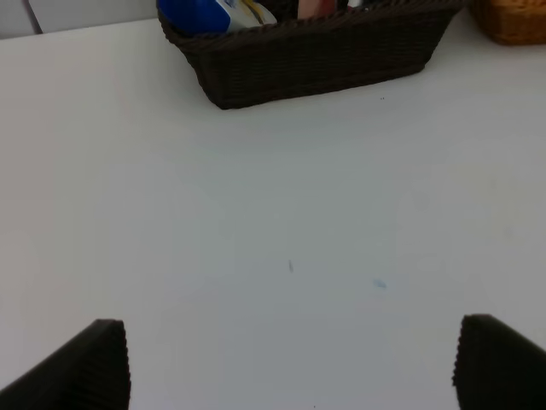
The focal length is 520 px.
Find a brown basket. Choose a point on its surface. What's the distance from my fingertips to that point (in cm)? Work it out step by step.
Where the fingertips would meet: pixel (291, 334), depth: about 12.4 cm
Brown basket: pixel (363, 46), depth: about 49.6 cm
Ahead = object depth - fingertip depth = 49.6 - 12.4 = 37.2 cm
Right of the fingertips: about 7.8 cm
Down from the fingertips: about -18.4 cm
Straight-line distance = sqrt(ahead^2 + right^2 + down^2) = sqrt(37.2^2 + 7.8^2 + (-18.4)^2) = 42.2 cm
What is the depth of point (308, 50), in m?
0.48
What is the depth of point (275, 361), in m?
0.38
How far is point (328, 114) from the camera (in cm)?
52.5
